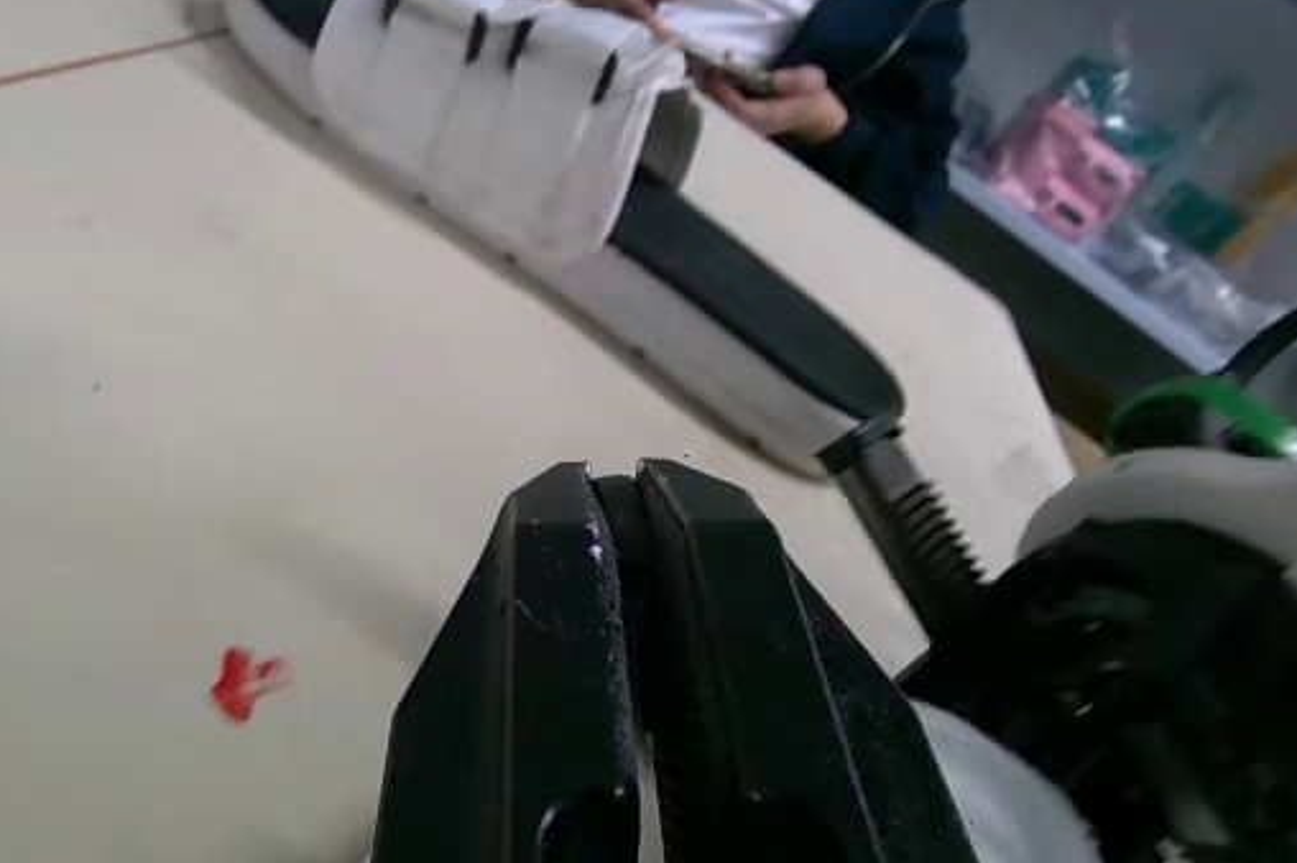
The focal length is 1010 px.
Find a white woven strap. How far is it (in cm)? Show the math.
Position in the image: (506, 98)
Edge pixels: (329, 14), (633, 165)
Span in the image = sqrt((633 - 329)**2 + (165 - 14)**2) = 339 px
True span ~ 10.4 cm
Depth = focal length * true span / span in the image = 1010 * 10.4 / 339 = 31.0 cm
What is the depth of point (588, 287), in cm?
31.7
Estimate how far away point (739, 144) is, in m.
0.627
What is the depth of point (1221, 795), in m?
0.136
